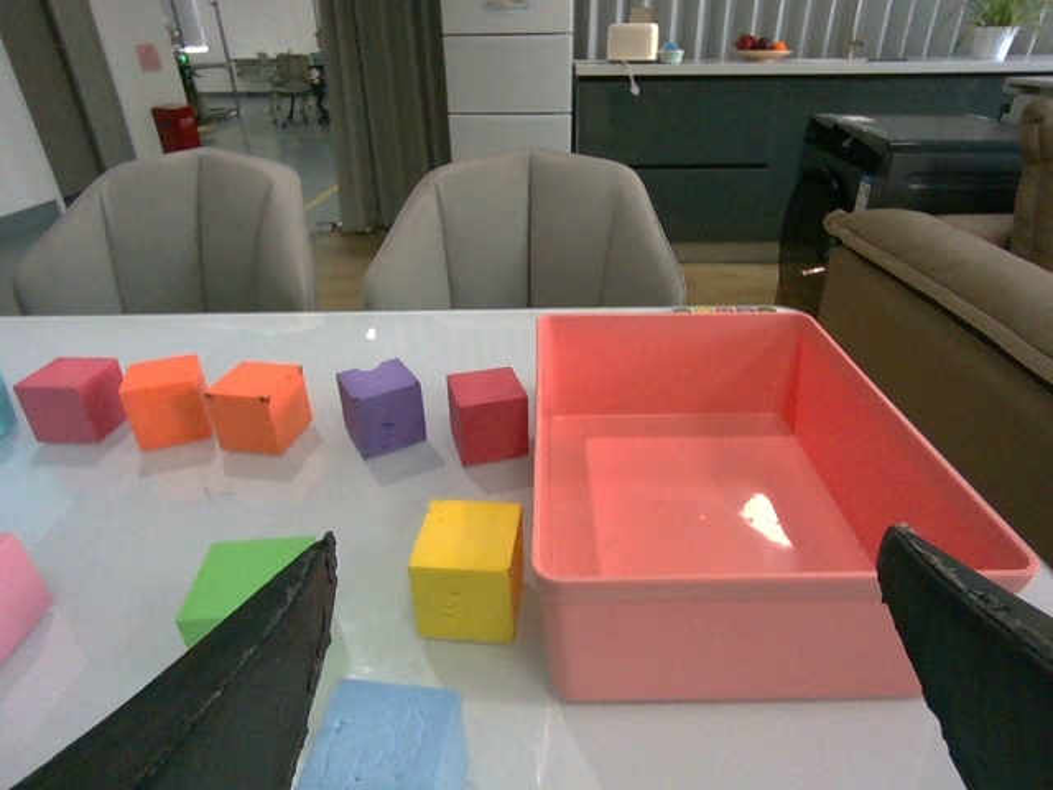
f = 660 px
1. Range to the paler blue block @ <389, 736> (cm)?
The camera is 28.6 centimeters from the paler blue block @ <389, 736>.
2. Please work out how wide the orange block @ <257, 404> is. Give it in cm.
Around 8.8 centimeters across.
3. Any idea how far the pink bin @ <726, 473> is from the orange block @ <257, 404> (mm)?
Just about 401 millimeters.
